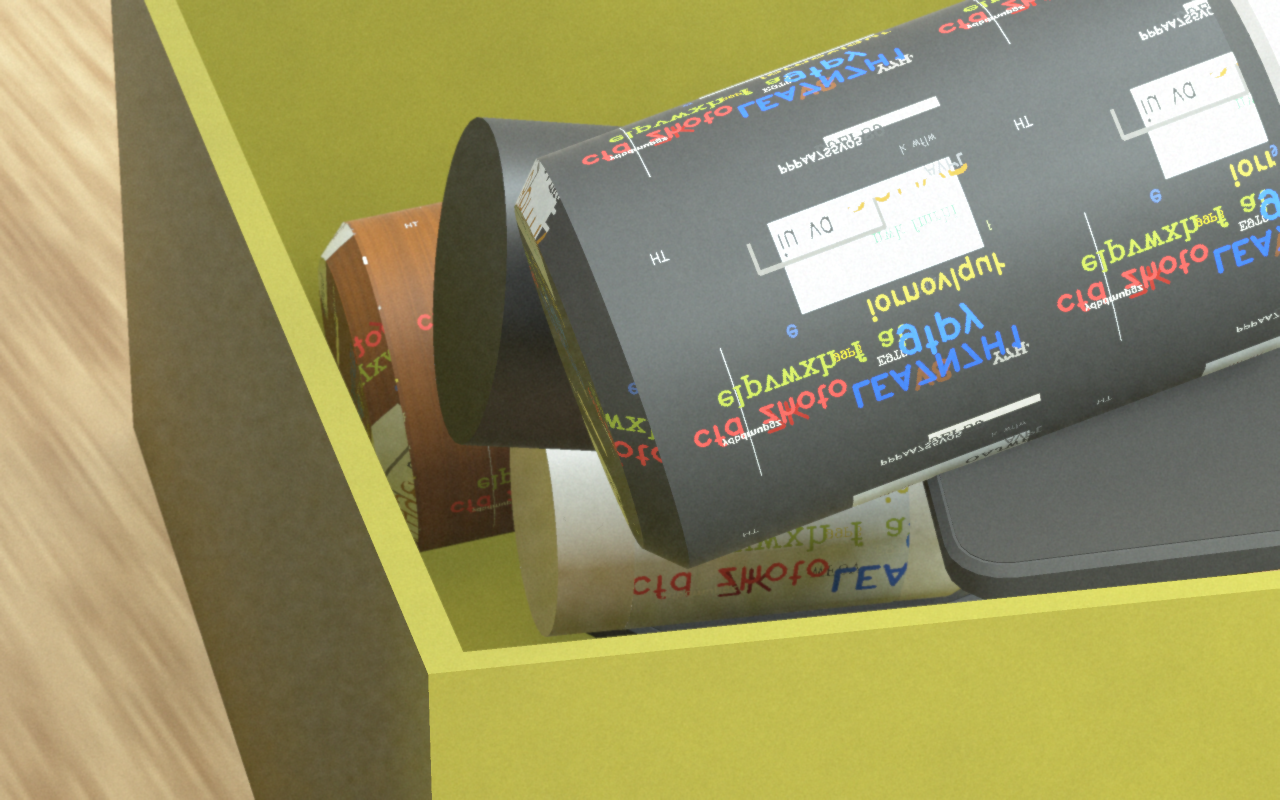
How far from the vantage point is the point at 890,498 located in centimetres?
96.7

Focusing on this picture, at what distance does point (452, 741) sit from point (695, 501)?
0.393 feet

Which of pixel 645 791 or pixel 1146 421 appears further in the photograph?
pixel 1146 421

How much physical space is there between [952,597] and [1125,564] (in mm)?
171

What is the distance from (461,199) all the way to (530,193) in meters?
0.086

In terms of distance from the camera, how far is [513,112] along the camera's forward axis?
110.2cm

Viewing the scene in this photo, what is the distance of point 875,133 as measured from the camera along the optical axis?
0.822 m

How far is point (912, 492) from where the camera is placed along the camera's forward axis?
96.8 cm

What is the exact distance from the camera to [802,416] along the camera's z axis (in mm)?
819

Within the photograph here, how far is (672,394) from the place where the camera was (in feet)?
2.668

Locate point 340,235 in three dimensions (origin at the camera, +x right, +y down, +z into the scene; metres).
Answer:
(-0.061, -0.034, 1.026)

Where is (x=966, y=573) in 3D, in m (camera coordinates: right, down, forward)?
(0.054, 0.029, 0.830)

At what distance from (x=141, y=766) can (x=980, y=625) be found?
0.909ft

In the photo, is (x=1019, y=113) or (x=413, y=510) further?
(x=413, y=510)

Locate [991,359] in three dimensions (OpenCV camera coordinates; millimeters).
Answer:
(58, -7, 823)

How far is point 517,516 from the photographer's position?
3.271 ft

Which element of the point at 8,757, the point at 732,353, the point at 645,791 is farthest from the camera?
the point at 8,757

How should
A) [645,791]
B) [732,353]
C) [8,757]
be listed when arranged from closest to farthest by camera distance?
[645,791]
[732,353]
[8,757]

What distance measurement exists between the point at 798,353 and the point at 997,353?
0.034 metres

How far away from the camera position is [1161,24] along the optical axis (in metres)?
0.826

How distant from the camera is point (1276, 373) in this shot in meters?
0.864

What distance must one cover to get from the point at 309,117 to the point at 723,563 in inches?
7.15

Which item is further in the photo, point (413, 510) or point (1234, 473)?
point (413, 510)
